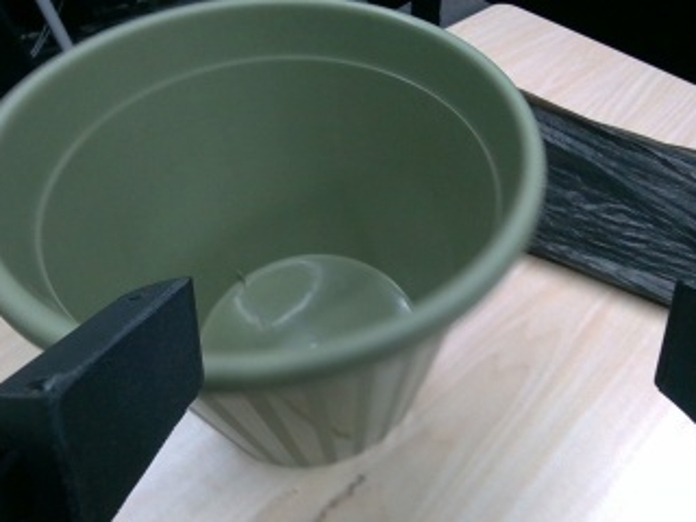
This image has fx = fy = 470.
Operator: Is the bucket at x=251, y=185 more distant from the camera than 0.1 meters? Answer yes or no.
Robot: Yes
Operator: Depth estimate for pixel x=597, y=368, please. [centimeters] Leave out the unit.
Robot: 32.6
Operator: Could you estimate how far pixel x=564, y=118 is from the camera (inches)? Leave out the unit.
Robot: 19.6
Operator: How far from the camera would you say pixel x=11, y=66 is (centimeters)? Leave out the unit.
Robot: 151.4
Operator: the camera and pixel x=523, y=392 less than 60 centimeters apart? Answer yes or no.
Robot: Yes
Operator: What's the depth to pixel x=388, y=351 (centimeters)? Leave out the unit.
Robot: 13.9
